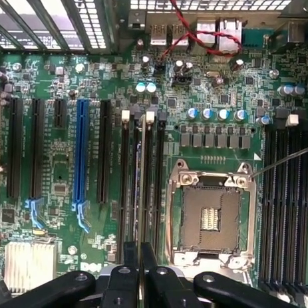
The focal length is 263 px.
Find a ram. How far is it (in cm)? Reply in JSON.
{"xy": [137, 188], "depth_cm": 23.3}
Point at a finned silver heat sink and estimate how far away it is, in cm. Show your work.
Pixel: (28, 265)
Edge pixels: (5, 267), (55, 267)
Size in the image = 55 - 5 = 50 px
Actual size ≈ 4.5 cm
Depth = focal length × actual size / size in the image = 263 × 4.5 / 50 = 23.7 cm
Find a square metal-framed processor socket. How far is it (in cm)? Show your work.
Pixel: (210, 215)
Edge pixels: (166, 218), (256, 223)
Size in the image = √((256 - 166)² + (223 - 218)²) = 90 px
Actual size ≈ 7.9 cm
Depth = focal length × actual size / size in the image = 263 × 7.9 / 90 = 23.1 cm
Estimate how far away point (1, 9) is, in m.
0.168
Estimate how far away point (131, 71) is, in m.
0.235
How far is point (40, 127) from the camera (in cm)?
23.4
